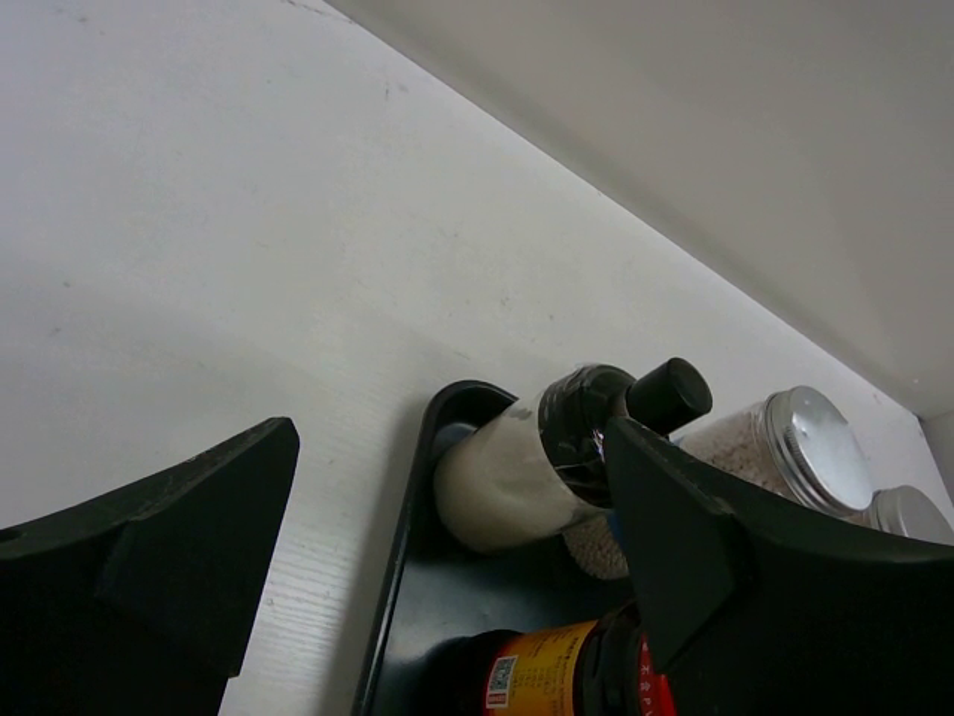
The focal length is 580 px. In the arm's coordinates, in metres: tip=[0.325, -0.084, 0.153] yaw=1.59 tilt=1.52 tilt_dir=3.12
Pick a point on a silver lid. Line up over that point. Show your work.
Silver lid: pixel (816, 454)
Going straight down, the gripper lands at: (269, 568)
Offset right in the picture: about 0.171 m
Offset up in the picture: about 0.035 m
Picture right, in the arm's axes = (cos(yaw), sin(yaw)) = (cos(1.59), sin(1.59)) = (-0.019, 1.000)
Picture up, in the arm's axes = (-sin(yaw), cos(yaw)) = (-1.000, -0.019)
Move = offset right * picture right + offset up * picture up = 0.171 * (-0.019, 1.000) + 0.035 * (-1.000, -0.019) = (-0.038, 0.170) m
New position = tip + move = (0.325, -0.084) + (-0.038, 0.170) = (0.287, 0.086) m
Distance to move = sqrt((-0.038)^2 + 0.170^2) = 0.174 m
Lined up before moving (within 0.02 m)? 0.174 >= 0.02, so no
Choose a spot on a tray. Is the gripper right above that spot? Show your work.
Tray: pixel (444, 592)
Going straight down, the gripper lands at: (269, 568)
Offset right in the picture: about 0.086 m
Offset up in the picture: about 0.001 m
Picture right, in the arm's axes = (cos(yaw), sin(yaw)) = (cos(1.59), sin(1.59)) = (-0.019, 1.000)
Picture up, in the arm's axes = (-sin(yaw), cos(yaw)) = (-1.000, -0.019)
Move = offset right * picture right + offset up * picture up = 0.086 * (-0.019, 1.000) + 0.001 * (-1.000, -0.019) = (-0.003, 0.086) m
New position = tip + move = (0.325, -0.084) + (-0.003, 0.086) = (0.322, 0.002) m
Distance to move = sqrt((-0.003)^2 + 0.086^2) = 0.086 m
Lined up (within 0.02 m)? 0.086 >= 0.02, so no
